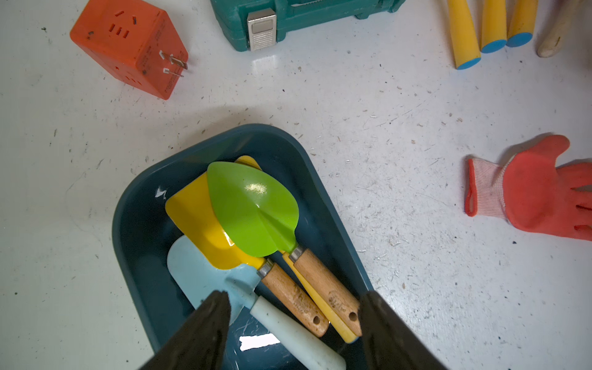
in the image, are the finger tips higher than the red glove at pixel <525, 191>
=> no
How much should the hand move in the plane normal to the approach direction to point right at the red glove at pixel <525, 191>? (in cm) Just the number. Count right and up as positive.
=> (+29, -4)
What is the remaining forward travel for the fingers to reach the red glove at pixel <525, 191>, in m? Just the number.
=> 0.17
